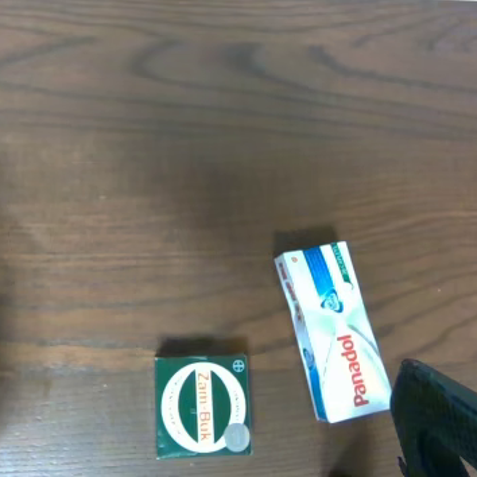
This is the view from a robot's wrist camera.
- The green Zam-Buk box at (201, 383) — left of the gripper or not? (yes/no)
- no
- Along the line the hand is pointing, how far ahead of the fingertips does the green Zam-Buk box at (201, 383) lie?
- around 5.9 inches
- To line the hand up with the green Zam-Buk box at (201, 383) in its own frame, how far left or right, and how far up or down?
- 0.6 inches right; 5.5 inches down
